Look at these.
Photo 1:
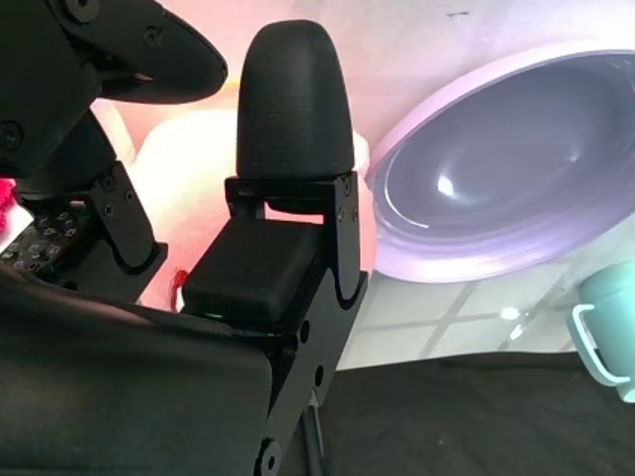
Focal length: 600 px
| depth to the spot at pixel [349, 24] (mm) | 252 |
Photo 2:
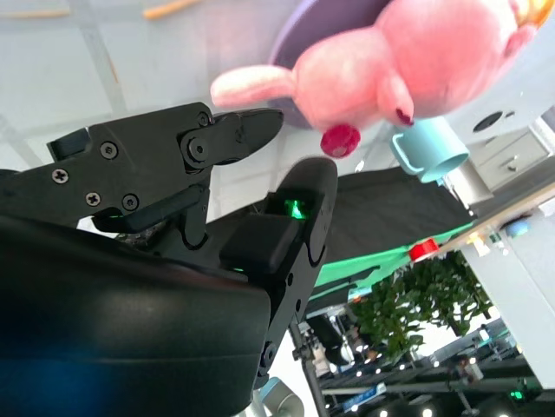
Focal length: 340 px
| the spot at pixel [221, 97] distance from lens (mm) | 265 |
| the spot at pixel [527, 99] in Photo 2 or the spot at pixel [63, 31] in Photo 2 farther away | spot at pixel [527, 99] in Photo 2 |
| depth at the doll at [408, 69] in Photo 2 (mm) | 263 |
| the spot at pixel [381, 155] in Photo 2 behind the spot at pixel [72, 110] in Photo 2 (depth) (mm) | 349 |
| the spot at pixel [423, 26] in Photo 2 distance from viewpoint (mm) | 250 |
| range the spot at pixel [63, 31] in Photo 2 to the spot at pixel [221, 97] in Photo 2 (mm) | 111 |
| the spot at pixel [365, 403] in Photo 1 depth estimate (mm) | 905 |
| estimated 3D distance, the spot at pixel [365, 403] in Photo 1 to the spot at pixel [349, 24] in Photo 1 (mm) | 738 |
